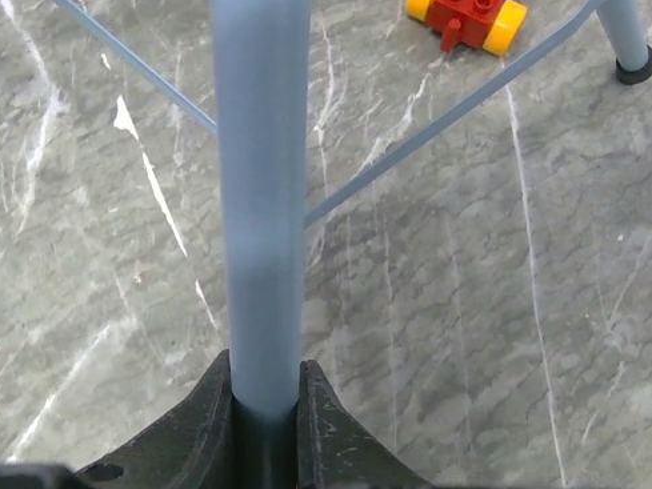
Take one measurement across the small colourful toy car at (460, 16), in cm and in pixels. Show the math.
Actual size ≈ 6.0 cm
Opposite edges: (411, 16), (524, 16)
Apparent size = 524 − 411 = 113 px
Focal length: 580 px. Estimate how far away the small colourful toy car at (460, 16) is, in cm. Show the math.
Distance = focal length × actual size ÷ apparent size = 580 × 6.0 ÷ 113 = 30.8 cm
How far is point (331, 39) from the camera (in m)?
0.326
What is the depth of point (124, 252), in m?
0.291
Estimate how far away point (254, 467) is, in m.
0.116
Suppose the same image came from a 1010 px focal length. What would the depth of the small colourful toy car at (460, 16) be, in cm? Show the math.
Distance = focal length × actual size ÷ apparent size = 1010 × 6.0 ÷ 113 = 53.6 cm
